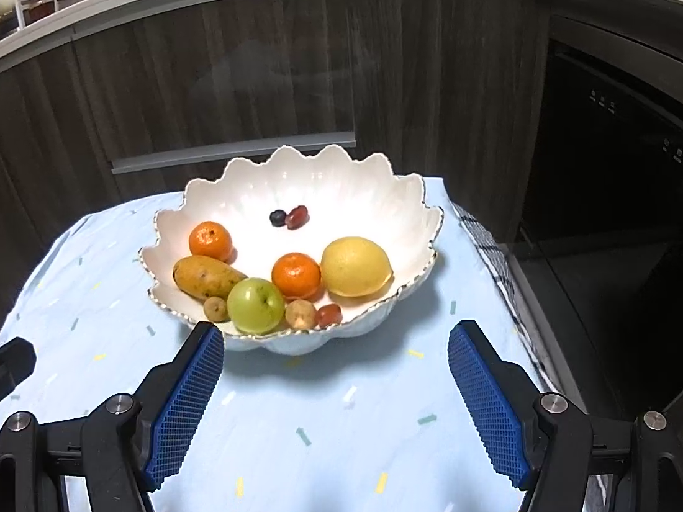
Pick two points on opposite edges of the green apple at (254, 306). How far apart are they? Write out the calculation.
Real span ≈ 4.8 cm
Endpoints: (226, 306), (284, 306)
Span in pixels = 284 - 226 = 58 px
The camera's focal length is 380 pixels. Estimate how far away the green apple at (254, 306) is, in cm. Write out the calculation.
Distance from the camera = focal length × real span / span in pixels = 380 × 4.8 / 58 = 31.4 cm
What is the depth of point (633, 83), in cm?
39.9
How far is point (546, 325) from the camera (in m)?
0.76
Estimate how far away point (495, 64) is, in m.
0.68
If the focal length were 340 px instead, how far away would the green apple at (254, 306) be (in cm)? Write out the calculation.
Distance from the camera = focal length × real span / span in pixels = 340 × 4.8 / 58 = 28.1 cm
